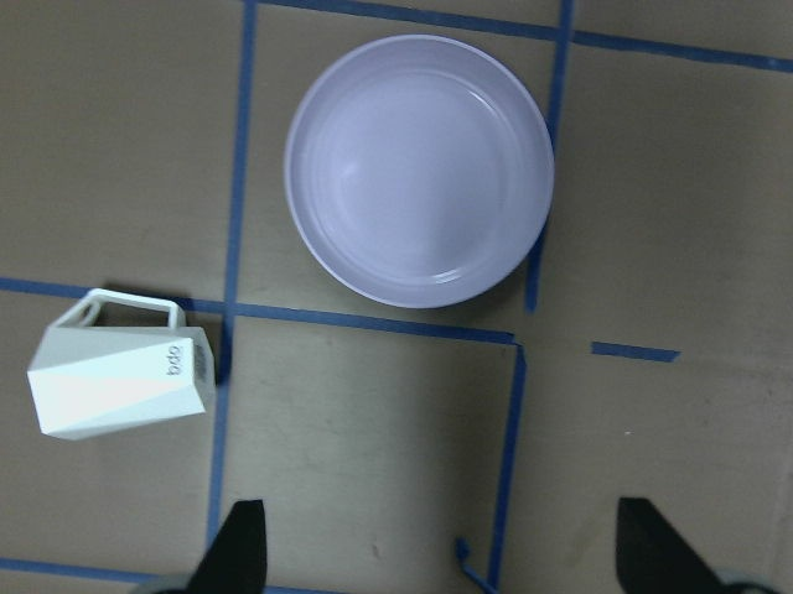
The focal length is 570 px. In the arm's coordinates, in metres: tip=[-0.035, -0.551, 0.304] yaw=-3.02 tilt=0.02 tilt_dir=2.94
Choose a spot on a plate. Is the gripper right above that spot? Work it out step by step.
Plate: pixel (419, 157)
Where the gripper would land: (409, 327)
Offset right in the picture ≈ 0.009 m
Offset up in the picture ≈ 0.136 m
Picture right, in the arm's axes = (cos(yaw), sin(yaw)) = (cos(-3.02), sin(-3.02)) = (-0.993, -0.121)
Picture up, in the arm's axes = (-sin(yaw), cos(yaw)) = (0.121, -0.993)
Move = offset right · picture right + offset up · picture up = 0.009 · (-0.993, -0.121) + 0.136 · (0.121, -0.993) = (0.008, -0.136) m
New position = tip + move = (-0.035, -0.551) + (0.008, -0.136) = (-0.027, -0.687) m
Distance to move = √(0.008² + (-0.136)²) = 0.136 m
Lined up (within 0.02 m)? 0.136 ≥ 0.02, so no
